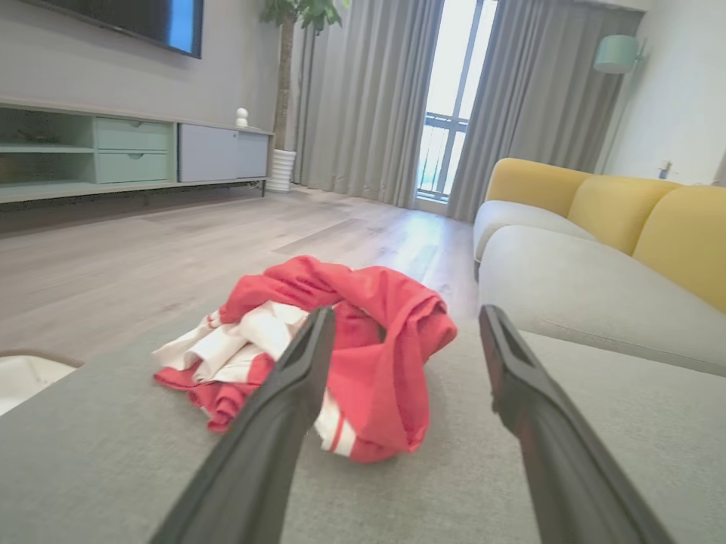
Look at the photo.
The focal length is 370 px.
Find the distance between the spot at pixel (378, 108) and the camera. In cm, please.

approximately 369 centimetres

Checking: how far is the spot at pixel (645, 240) from the spot at pixel (438, 234) in cm?

approximately 154 centimetres

Work out which of the spot at pixel (446, 183) and the spot at pixel (7, 502) is closer to the camera.

the spot at pixel (7, 502)

camera to the spot at pixel (330, 421) distance pls
In cm, please.

approximately 24 centimetres

